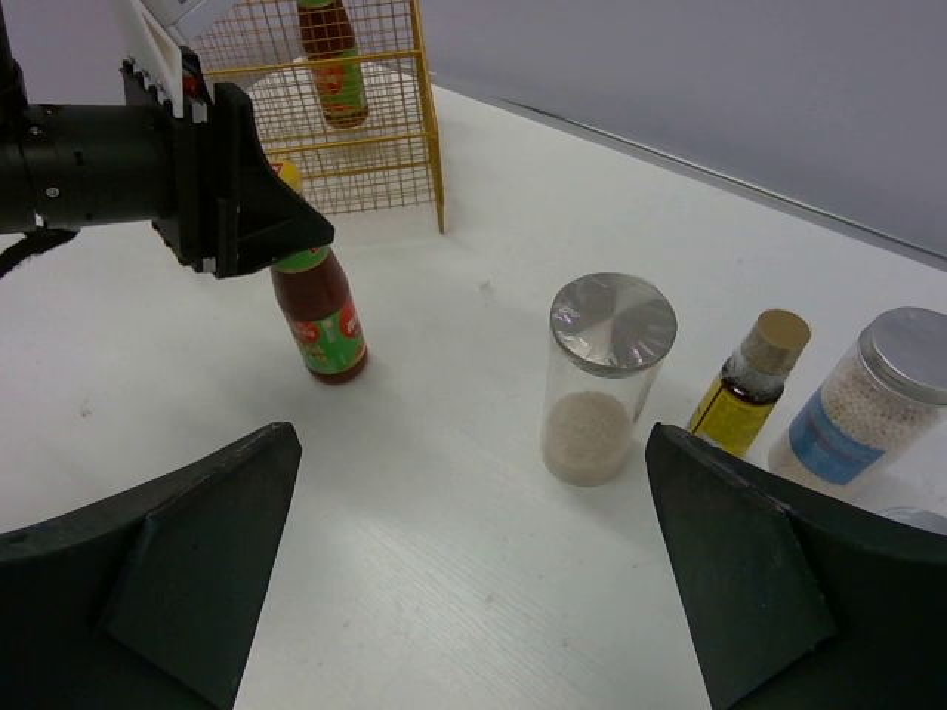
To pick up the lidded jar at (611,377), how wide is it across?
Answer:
about 5.9 cm
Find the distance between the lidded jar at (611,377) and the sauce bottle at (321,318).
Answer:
about 21.3 cm
